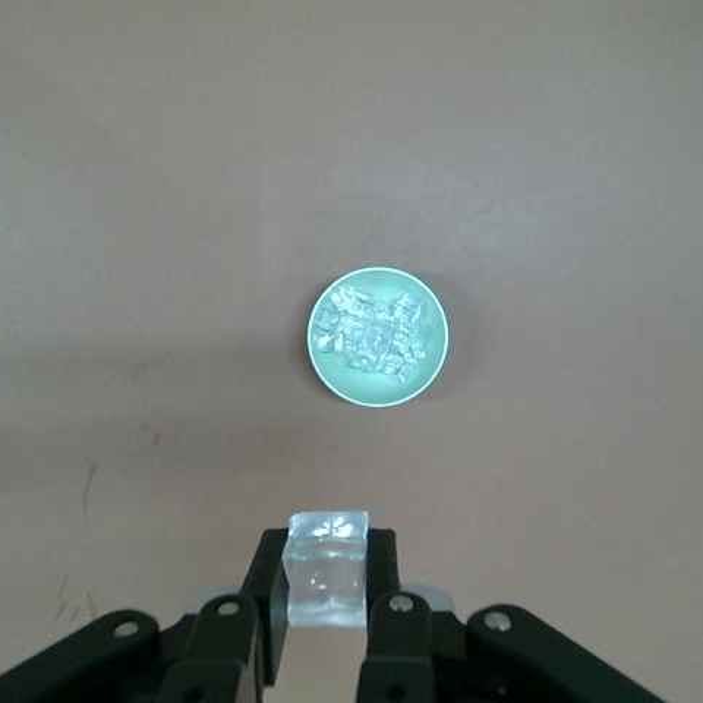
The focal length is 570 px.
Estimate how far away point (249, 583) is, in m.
0.128
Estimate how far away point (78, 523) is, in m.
0.622
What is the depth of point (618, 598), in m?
0.646
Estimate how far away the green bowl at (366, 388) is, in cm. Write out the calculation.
Real span: about 13.8 cm
Edges: (377, 267), (377, 406)
Span in pixels = 406 - 267 = 139 px
Distance = focal length * real span / span in pixels = 570 * 13.8 / 139 = 56.6 cm
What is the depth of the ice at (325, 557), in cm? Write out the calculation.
Real span: about 2.7 cm
Edges: (325, 511), (325, 626)
Span in pixels = 626 - 511 = 115 px
Distance = focal length * real span / span in pixels = 570 * 2.7 / 115 = 13.4 cm
